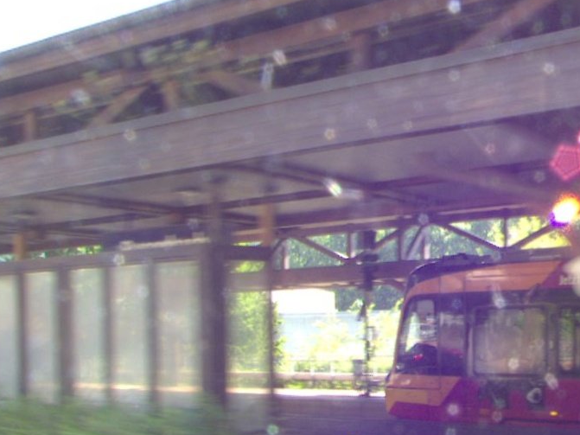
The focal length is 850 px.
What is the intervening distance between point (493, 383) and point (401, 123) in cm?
1075

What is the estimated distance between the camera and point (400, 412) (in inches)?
665

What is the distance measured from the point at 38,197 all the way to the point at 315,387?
17.6 meters

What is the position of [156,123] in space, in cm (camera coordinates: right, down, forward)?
(-101, -68, 700)

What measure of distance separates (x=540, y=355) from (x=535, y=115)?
1060cm

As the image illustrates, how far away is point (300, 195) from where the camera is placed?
892cm

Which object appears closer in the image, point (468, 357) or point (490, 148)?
point (490, 148)

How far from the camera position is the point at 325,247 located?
2546 centimetres

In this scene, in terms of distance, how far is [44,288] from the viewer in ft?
28.7

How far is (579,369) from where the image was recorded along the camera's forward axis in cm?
1579

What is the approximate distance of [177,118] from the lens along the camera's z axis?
6.90m

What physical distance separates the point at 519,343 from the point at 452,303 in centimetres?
159

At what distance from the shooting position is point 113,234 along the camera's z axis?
397 inches

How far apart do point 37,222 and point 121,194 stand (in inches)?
107

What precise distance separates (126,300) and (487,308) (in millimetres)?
9299

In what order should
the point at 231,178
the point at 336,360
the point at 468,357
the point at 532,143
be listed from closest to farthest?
the point at 532,143 < the point at 231,178 < the point at 468,357 < the point at 336,360

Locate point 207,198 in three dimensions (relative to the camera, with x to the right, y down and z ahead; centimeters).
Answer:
(-81, -17, 901)

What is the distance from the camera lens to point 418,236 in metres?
22.9

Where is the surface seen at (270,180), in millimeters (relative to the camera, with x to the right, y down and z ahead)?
(-153, -311, 7803)

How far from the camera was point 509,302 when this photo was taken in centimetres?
1521

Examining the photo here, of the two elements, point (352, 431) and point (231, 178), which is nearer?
point (231, 178)

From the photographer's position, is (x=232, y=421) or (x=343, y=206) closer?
(x=232, y=421)

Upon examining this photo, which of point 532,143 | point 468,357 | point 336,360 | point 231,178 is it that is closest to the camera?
point 532,143
